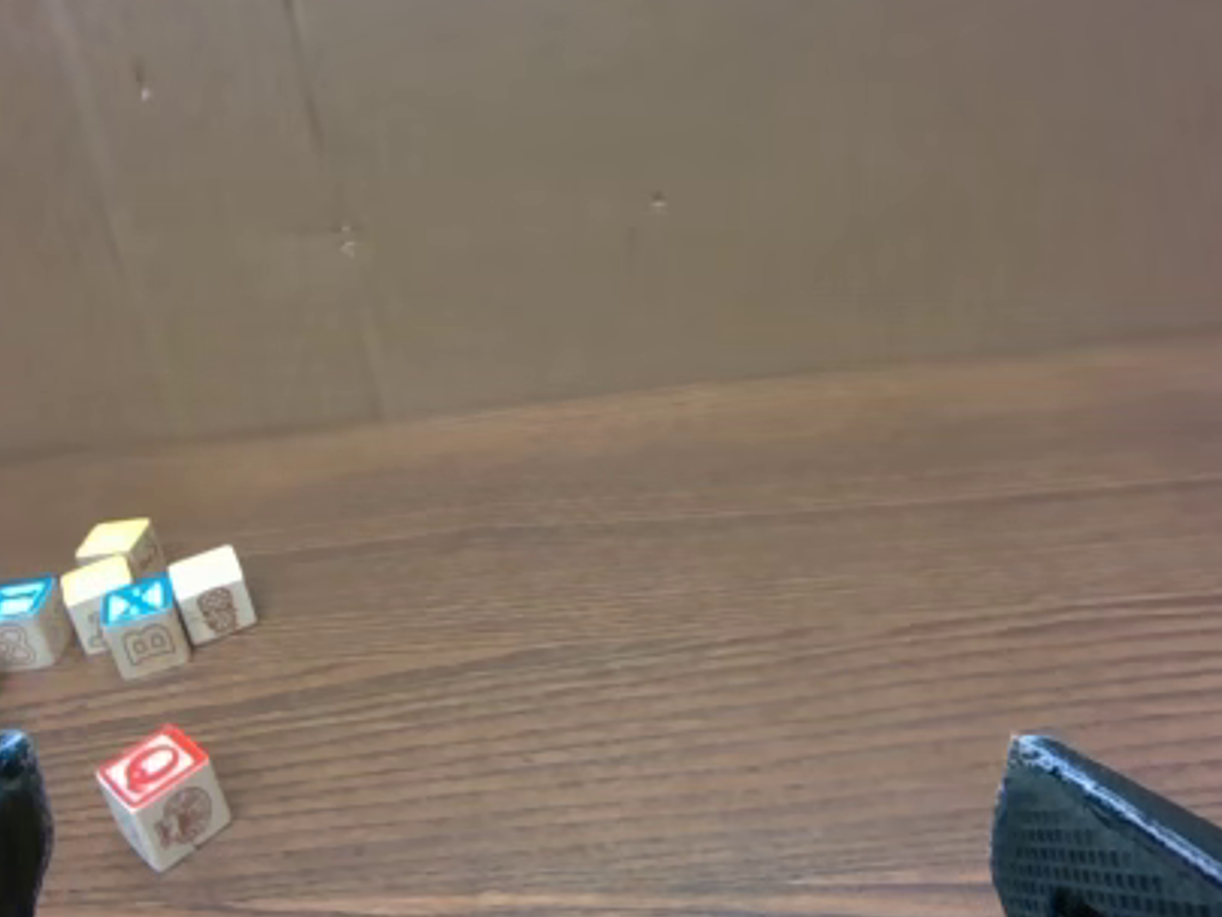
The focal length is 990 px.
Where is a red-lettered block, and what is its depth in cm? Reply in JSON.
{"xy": [155, 782], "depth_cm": 33.3}
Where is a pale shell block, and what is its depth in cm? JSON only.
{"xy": [210, 585], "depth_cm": 44.5}
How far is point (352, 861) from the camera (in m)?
0.33
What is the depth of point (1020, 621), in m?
0.38
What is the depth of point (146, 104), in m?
0.58
